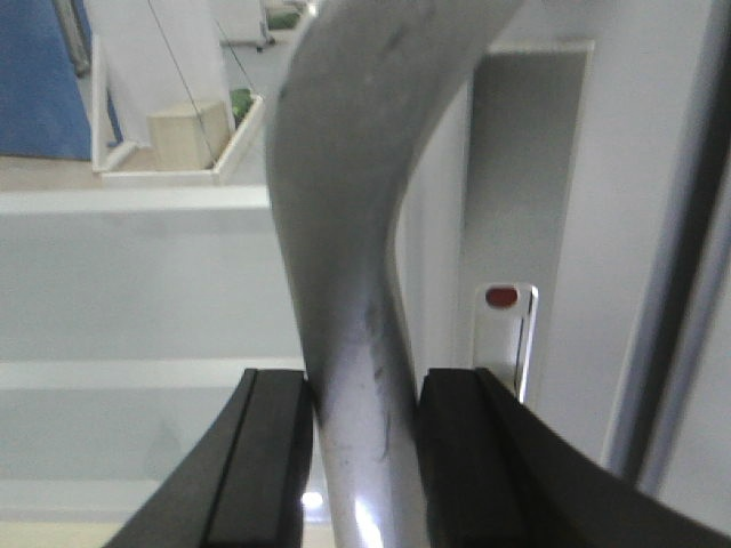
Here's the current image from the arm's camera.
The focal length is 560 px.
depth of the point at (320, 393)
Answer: Maybe 10.1 cm.
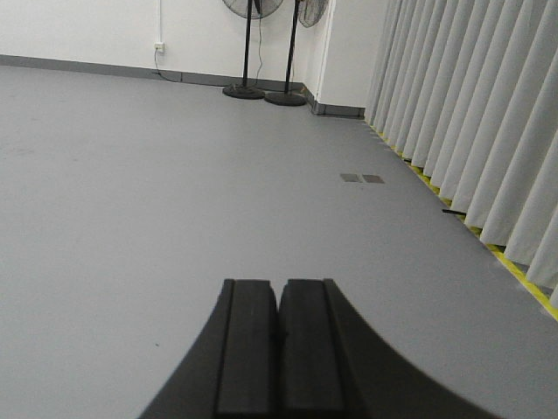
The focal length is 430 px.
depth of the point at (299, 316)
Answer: Maybe 11.3 cm.
